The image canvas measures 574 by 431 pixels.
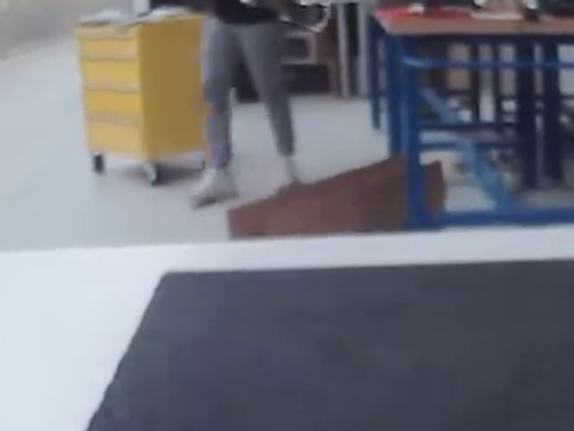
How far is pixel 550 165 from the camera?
432.6 centimetres

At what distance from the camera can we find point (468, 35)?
9.611ft

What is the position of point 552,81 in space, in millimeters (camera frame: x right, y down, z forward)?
(1237, -634, 4198)

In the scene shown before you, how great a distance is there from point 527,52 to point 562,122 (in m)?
1.278

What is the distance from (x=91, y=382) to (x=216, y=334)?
0.128 meters

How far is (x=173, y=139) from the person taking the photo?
4604 millimetres

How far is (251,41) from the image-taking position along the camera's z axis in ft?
13.564

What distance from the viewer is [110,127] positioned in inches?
186.14

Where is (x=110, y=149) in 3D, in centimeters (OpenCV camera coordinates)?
(-90.4, -34.2, 477.8)

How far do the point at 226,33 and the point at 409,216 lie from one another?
1.461 meters

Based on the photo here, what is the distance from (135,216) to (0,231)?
598 mm

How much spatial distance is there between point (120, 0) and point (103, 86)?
4.340 meters

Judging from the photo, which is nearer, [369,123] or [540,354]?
[540,354]

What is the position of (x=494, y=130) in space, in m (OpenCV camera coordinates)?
(1.022, -0.423, 4.542)

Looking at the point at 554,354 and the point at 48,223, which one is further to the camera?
the point at 48,223

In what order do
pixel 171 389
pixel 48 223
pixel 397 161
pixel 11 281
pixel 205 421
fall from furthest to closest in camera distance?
pixel 48 223 → pixel 397 161 → pixel 11 281 → pixel 171 389 → pixel 205 421

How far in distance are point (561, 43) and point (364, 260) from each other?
2.355 metres

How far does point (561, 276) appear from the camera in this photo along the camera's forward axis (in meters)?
0.921

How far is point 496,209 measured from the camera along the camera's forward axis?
10.849 feet

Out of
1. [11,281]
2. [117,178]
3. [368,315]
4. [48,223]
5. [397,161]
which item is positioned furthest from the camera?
[117,178]

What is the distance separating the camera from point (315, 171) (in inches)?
185.32

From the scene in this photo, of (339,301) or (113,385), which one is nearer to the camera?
(113,385)

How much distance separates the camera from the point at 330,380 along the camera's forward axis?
0.721m
